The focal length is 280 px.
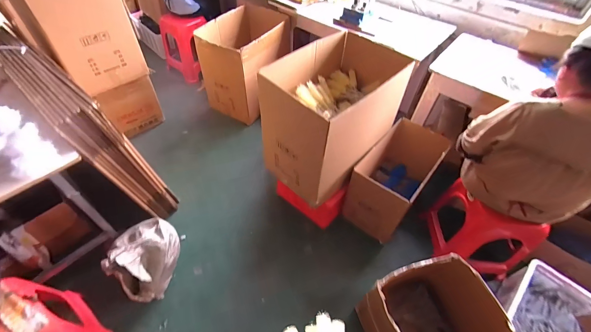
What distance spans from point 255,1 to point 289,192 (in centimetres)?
163.7

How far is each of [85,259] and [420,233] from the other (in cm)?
176.3

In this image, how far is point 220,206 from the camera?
71.03 inches

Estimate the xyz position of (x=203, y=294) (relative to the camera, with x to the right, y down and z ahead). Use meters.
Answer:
(-0.489, 0.684, 1.482)

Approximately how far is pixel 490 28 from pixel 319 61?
4.171ft

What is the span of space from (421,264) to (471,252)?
575mm

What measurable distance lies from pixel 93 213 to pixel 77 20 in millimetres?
1024

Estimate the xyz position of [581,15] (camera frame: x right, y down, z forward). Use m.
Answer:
(1.684, -0.890, 1.645)

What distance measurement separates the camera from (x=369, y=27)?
1910mm

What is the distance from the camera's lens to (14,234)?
1278 mm

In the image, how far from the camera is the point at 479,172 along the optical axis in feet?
4.00

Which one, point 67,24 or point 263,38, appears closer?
point 67,24

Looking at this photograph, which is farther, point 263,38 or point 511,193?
point 263,38

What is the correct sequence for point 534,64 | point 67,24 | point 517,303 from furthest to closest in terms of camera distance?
point 534,64, point 67,24, point 517,303

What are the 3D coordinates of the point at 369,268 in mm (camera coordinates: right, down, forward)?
(408, 567, 1539)

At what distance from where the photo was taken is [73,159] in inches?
41.00

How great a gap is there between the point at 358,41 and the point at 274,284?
1438 millimetres

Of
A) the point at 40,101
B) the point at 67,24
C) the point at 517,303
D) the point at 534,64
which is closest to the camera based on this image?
the point at 40,101

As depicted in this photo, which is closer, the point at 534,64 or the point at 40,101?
the point at 40,101

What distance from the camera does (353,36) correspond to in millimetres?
1445

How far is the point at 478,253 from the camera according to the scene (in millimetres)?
1497

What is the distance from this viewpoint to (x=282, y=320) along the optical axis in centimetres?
156.1

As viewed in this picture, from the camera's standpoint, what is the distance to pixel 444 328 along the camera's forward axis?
4.175 feet
